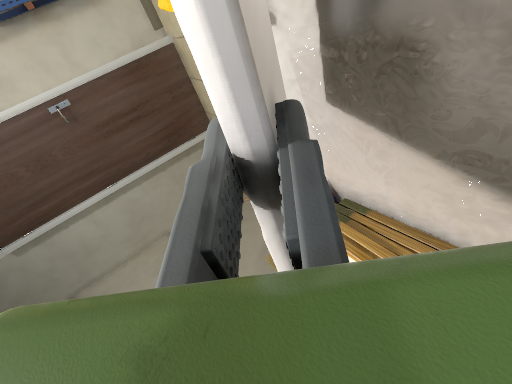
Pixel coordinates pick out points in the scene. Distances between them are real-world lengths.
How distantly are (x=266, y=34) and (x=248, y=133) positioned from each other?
101mm

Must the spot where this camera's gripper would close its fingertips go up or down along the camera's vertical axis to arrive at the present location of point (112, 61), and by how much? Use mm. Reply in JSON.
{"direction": "up", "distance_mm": 946}

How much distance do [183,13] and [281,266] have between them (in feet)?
0.38

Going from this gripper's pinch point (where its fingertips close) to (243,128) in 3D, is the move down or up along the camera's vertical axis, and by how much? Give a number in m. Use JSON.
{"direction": "down", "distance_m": 0.018}

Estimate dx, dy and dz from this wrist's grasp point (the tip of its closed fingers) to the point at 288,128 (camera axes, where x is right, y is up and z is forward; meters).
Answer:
(0.010, -0.016, -0.038)

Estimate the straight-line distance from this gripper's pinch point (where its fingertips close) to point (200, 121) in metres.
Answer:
2.74

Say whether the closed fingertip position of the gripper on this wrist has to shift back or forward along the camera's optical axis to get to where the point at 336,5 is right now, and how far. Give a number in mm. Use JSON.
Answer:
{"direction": "forward", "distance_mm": 124}

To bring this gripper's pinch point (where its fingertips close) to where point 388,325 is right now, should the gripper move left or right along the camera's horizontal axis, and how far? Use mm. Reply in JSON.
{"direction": "right", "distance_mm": 16}

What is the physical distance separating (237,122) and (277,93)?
82 mm

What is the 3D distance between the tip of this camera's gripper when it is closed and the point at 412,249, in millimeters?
272

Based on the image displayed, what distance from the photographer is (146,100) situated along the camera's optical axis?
245.0cm

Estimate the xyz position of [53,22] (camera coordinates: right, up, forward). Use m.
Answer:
(-1.417, 1.186, 2.055)

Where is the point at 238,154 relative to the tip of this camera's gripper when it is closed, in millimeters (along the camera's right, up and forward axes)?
(-8, -25, -40)

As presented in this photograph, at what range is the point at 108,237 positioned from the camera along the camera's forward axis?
2.83 meters

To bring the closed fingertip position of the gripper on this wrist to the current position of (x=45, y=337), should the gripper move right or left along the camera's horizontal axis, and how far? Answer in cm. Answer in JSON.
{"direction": "left", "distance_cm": 3.9}

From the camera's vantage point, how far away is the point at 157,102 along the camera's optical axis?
2.50 metres

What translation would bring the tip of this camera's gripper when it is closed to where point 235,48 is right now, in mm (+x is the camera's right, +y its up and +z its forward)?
(-7, -1, -66)

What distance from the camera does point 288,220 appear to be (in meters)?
0.07

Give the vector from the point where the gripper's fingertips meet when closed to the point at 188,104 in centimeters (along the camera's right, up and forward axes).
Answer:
(-60.9, 74.9, 250.0)

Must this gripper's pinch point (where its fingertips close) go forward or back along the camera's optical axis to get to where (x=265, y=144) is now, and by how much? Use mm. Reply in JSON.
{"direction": "back", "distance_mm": 46}
